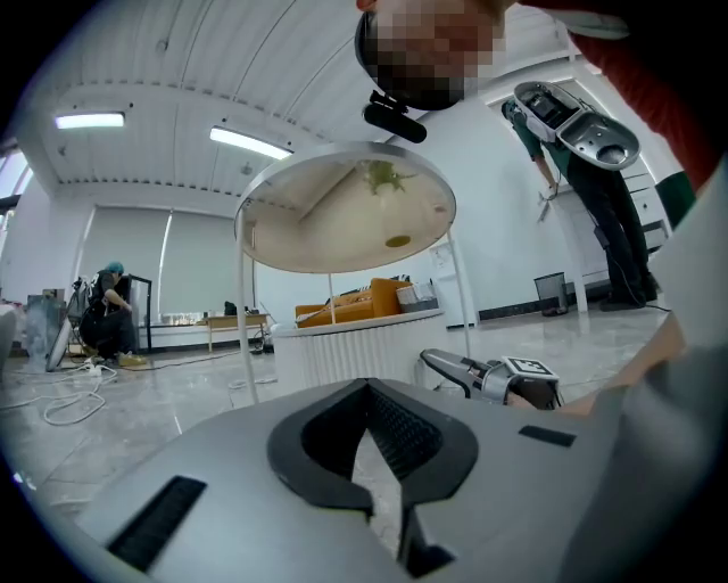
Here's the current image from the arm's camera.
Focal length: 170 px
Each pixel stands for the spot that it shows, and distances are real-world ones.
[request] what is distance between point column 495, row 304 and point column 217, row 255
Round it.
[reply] 4.2m
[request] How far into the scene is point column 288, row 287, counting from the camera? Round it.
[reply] 3.4m
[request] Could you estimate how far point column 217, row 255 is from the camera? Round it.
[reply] 2.6m
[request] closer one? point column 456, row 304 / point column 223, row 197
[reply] Point column 456, row 304
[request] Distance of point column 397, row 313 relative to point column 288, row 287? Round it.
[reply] 2.6m
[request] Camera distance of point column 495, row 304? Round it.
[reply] 1.3m
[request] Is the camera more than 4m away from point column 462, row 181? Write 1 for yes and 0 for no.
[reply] 0
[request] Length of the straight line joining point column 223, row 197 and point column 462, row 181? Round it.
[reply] 4.1m
